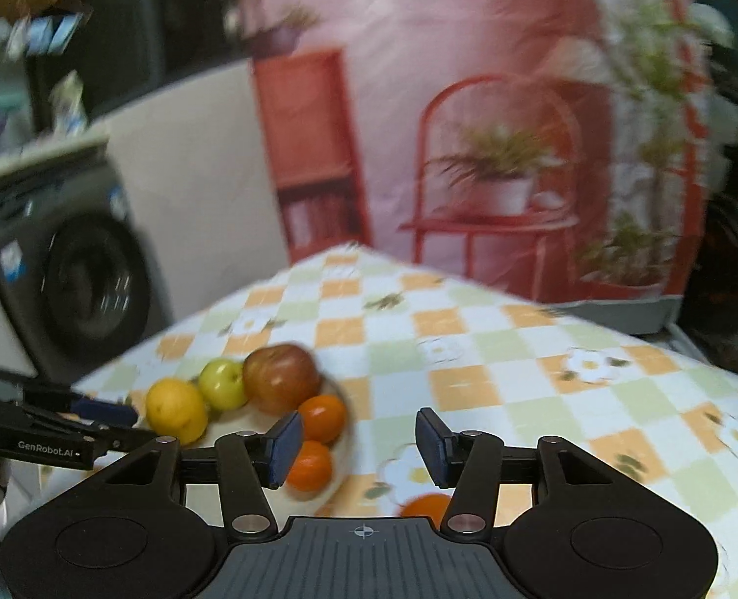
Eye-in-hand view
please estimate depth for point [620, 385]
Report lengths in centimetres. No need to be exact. 28
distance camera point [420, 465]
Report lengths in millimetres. 241
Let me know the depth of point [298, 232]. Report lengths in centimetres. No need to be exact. 84
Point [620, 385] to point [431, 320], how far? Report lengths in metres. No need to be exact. 0.22
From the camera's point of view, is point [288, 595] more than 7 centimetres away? no
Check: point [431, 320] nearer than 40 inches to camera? yes
